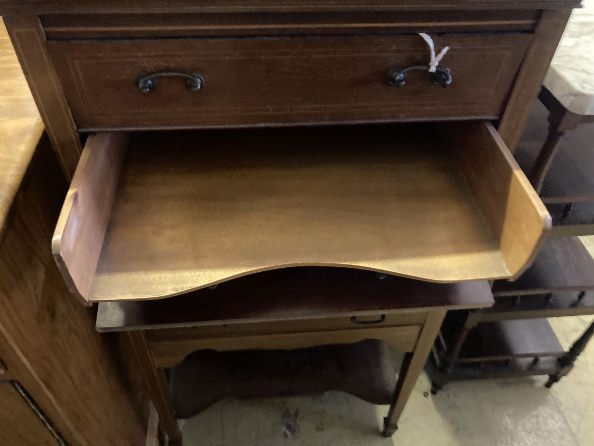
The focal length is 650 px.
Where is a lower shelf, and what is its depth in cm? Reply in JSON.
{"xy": [283, 375], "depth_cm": 109.6}
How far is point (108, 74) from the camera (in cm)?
65.4
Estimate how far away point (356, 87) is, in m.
0.687
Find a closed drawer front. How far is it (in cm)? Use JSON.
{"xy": [282, 79], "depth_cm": 67.2}
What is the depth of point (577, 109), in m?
0.733
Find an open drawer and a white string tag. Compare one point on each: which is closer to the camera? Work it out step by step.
Open drawer: at (294, 207), depth ≈ 75.9 cm
White string tag: at (432, 50), depth ≈ 65.7 cm
Comparison: 65.7 < 75.9
Answer: white string tag
